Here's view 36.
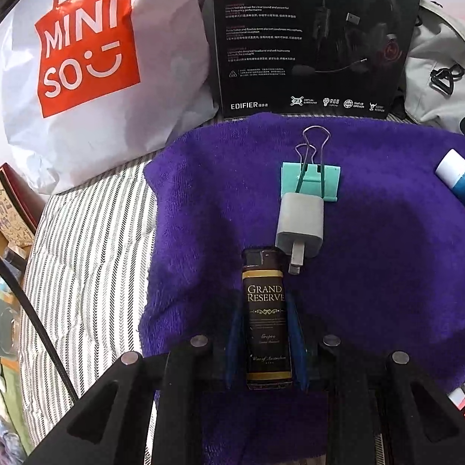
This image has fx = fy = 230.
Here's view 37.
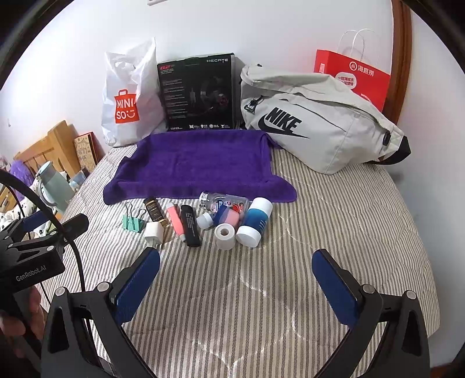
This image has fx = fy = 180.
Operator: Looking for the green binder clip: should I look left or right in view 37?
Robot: left
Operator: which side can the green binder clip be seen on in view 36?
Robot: right
